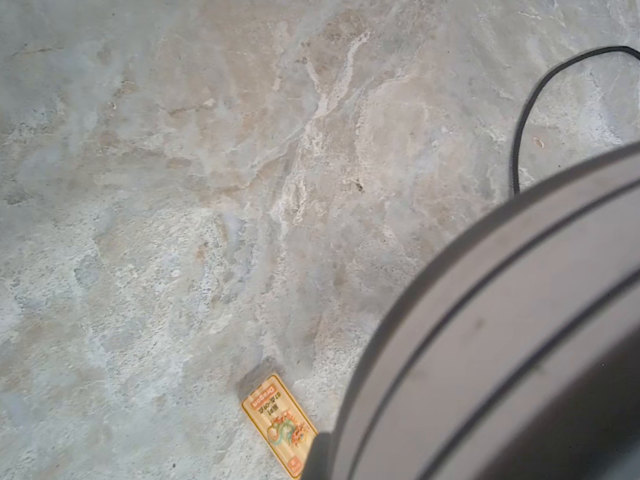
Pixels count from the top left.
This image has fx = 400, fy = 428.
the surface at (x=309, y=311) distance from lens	29 cm
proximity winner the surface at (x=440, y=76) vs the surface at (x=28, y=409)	The surface at (x=28, y=409)
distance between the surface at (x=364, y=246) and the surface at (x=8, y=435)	25 cm
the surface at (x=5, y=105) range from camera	28 cm
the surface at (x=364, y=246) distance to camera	31 cm
